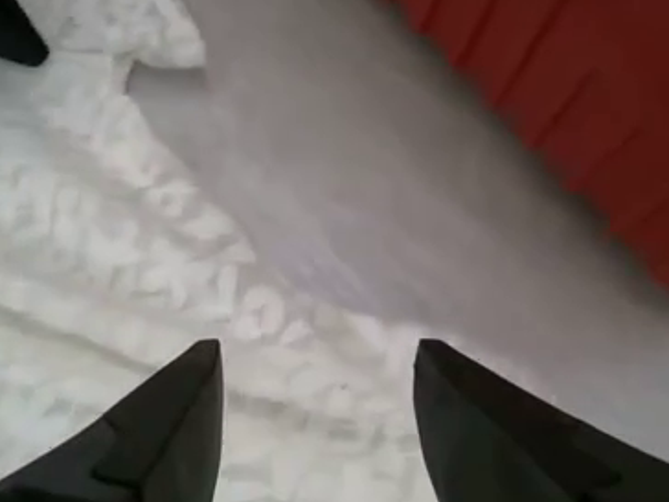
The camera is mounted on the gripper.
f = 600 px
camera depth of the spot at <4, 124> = 32.5 cm.
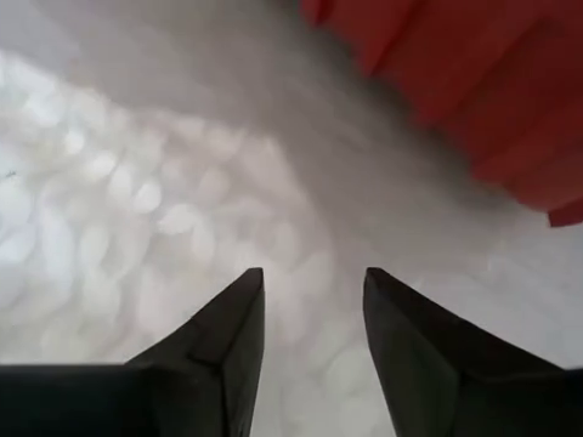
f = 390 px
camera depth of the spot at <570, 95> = 11.5 cm.
